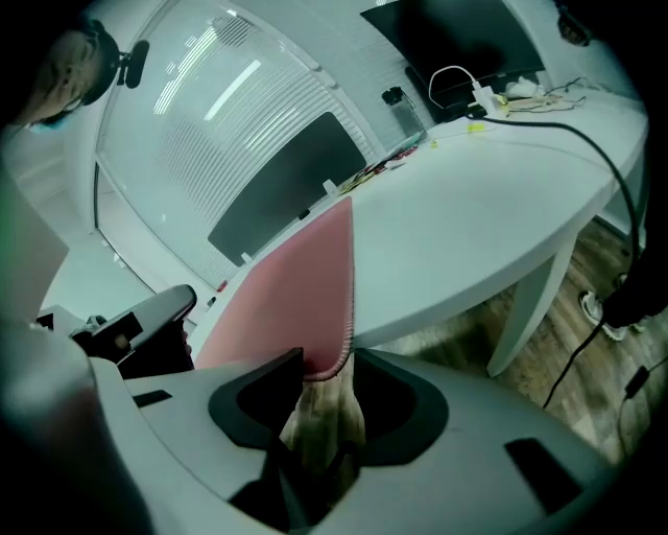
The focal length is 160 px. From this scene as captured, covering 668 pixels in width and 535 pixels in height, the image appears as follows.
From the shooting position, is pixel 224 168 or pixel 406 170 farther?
pixel 224 168

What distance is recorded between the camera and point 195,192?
0.568 meters

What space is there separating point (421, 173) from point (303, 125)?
489mm

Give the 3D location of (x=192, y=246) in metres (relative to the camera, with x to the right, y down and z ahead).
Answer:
(-0.820, -0.148, 0.744)

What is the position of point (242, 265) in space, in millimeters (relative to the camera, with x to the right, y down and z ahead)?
(-485, -28, 790)

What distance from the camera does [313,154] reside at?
1.561ft

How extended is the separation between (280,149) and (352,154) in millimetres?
255

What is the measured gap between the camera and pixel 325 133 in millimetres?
432

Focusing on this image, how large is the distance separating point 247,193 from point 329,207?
1.232ft

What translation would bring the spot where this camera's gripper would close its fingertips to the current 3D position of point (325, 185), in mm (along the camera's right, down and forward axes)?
(-19, -370, 435)

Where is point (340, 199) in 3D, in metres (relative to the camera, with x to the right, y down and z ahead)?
(0.025, -0.207, 0.428)

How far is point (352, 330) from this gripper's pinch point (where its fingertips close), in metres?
0.024

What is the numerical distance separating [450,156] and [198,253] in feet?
3.786

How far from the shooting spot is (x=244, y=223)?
0.639 metres

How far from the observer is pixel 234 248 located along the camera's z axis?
72.1 centimetres

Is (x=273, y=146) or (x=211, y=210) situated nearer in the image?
(x=273, y=146)

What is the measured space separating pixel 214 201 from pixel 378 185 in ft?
2.390

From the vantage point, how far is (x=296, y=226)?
570 mm

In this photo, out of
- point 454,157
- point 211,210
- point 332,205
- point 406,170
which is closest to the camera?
point 454,157

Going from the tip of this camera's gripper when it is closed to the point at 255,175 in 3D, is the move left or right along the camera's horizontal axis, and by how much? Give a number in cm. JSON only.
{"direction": "left", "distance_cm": 29.9}

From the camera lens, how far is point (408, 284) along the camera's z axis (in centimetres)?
11.4

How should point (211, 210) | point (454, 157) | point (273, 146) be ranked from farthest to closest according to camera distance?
point (211, 210), point (273, 146), point (454, 157)

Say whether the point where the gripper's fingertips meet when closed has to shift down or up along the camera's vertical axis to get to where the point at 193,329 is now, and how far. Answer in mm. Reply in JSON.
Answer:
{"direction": "down", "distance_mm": 576}

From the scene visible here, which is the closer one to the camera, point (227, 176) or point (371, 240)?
point (371, 240)

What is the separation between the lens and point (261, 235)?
680 mm

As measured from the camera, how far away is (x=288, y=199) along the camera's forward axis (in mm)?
579

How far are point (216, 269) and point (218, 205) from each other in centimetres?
41.3
